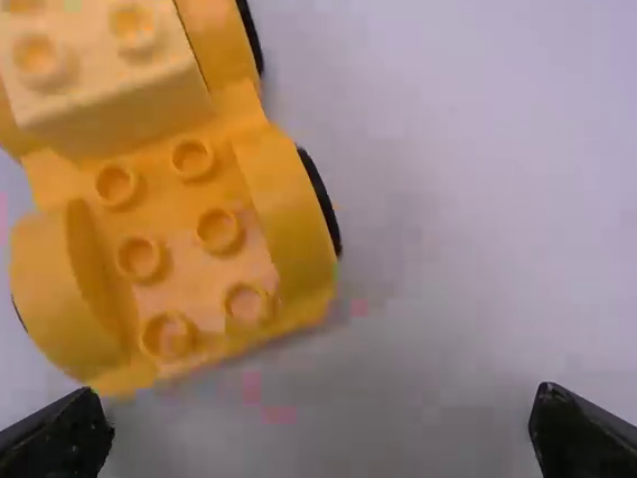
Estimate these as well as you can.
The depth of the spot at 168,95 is 80 mm.
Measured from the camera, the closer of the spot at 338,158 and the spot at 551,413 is the spot at 551,413.
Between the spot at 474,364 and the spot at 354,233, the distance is 43 mm.
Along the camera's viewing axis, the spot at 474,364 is 104 mm out.
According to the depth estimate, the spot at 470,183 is 114 mm from the camera.
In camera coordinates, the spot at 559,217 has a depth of 113 mm.
